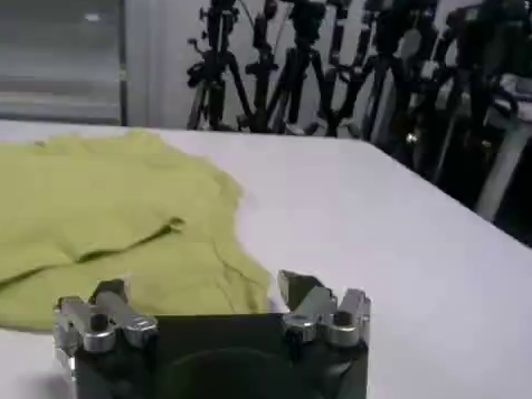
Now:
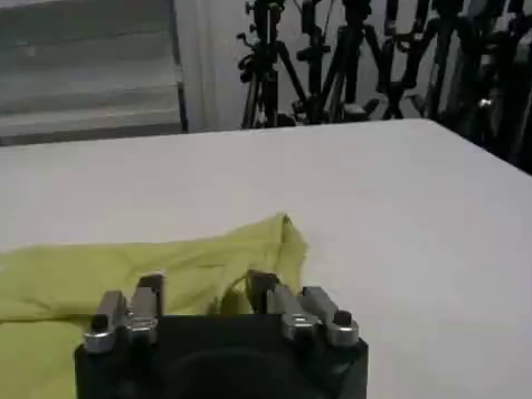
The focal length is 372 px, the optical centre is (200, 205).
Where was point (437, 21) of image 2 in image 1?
[375, 58]
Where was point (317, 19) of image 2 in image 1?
[268, 36]
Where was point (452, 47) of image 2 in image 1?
[385, 85]
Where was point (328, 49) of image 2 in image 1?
[275, 68]
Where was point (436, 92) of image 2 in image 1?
[369, 124]
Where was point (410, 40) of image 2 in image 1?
[351, 72]
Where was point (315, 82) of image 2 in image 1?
[261, 97]
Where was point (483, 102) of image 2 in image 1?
[409, 138]
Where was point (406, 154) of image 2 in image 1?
[345, 175]
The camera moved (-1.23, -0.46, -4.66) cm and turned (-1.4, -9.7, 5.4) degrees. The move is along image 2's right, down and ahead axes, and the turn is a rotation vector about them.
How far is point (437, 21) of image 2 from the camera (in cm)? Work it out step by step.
In image 1: (375, 58)
Lens distortion: small
Corrected for the turn = (375, 58) rotated by (1.4, 9.7, -5.4) degrees = (444, 11)
Parallax in y = 11 - 21 = -10 px
Pixels from centre = 11 - 205 = -194 px
Depth = (focal length × move down - pixels from centre × move ahead) / parallax = (372 × (-0.46) - (-194) × (-4.66)) / (-10) = (-171.12 - 904.04) / (-10) = -1075.16 / (-10) = 107.5 cm
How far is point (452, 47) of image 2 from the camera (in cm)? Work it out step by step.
In image 1: (385, 85)
Lens distortion: small
Corrected for the turn = (385, 85) rotated by (1.4, 9.7, -5.4) degrees = (459, 39)
Parallax in y = 39 - 47 = -8 px, too small to triangulate
Depth ≈ 113.1 cm
